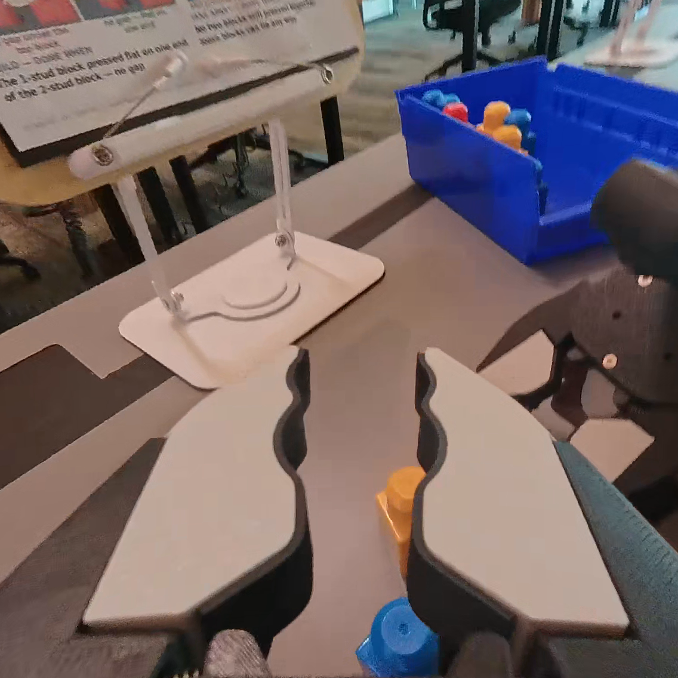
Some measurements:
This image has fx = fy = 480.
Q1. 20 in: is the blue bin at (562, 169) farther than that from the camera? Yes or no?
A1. Yes.

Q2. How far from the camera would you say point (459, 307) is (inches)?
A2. 16.8 in.

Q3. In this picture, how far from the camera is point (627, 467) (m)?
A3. 0.197 m.

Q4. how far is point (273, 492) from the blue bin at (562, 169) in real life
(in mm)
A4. 671 mm.

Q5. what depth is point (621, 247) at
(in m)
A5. 0.158 m.

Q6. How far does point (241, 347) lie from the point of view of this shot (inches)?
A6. 16.4 in.

